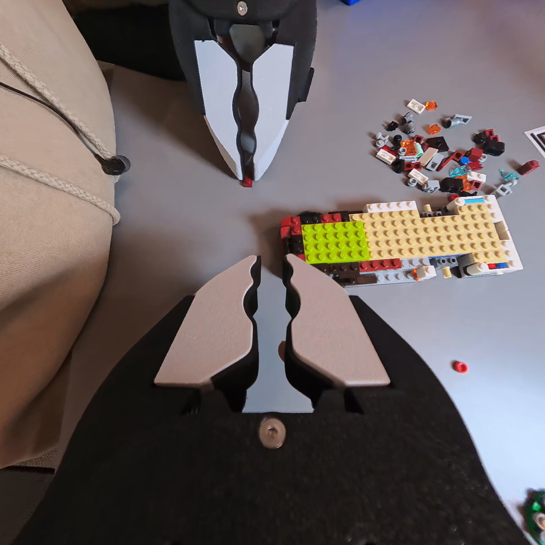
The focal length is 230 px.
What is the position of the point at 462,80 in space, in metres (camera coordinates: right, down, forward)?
(0.207, -0.209, 0.249)

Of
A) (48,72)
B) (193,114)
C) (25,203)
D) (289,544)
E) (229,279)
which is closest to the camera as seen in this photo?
(289,544)

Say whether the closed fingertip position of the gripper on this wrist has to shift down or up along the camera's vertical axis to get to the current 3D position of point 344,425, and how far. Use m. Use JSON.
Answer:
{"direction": "down", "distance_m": 0.042}

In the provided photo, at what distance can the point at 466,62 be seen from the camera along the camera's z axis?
25.6cm

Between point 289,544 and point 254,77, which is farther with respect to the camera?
point 254,77

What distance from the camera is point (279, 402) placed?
165 mm

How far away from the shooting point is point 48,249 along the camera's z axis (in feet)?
0.459

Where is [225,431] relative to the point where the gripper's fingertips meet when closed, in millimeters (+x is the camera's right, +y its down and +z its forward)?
(-10, 43, -95)

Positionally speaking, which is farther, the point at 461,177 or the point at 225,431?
the point at 461,177

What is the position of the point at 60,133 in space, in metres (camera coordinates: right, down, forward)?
(-0.140, -0.092, 0.151)

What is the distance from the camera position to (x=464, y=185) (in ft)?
0.687

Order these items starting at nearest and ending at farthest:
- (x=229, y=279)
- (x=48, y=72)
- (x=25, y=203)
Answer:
(x=229, y=279)
(x=25, y=203)
(x=48, y=72)

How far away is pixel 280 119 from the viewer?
172 mm

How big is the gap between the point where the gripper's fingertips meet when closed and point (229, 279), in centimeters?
4.5

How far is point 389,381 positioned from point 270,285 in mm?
131

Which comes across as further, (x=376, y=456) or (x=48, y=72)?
(x=48, y=72)

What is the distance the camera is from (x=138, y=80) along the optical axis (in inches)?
9.89

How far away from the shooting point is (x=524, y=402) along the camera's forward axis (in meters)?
0.164

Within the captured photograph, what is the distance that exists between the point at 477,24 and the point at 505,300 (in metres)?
0.334

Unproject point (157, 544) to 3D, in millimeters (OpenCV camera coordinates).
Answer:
(-18, 43, 36)

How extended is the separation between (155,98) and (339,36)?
22.4 centimetres

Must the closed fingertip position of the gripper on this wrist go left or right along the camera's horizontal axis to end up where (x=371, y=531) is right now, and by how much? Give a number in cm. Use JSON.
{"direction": "right", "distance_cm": 1.7}

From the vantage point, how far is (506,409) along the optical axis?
0.163 meters

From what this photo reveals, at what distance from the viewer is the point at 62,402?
0.563 ft

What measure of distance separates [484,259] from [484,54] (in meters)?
0.263

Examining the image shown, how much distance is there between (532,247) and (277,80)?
0.249 meters

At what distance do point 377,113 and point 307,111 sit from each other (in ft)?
0.240
